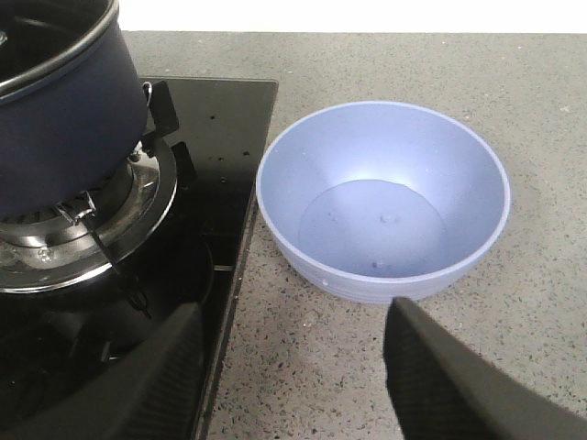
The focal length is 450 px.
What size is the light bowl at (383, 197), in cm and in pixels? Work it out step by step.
Physical size: about 14.0 cm
Edges: (258, 202), (509, 202)
Apparent size = 509 - 258 = 251 px
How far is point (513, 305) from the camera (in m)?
0.291
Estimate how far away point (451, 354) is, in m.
0.085
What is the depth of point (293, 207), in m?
0.318
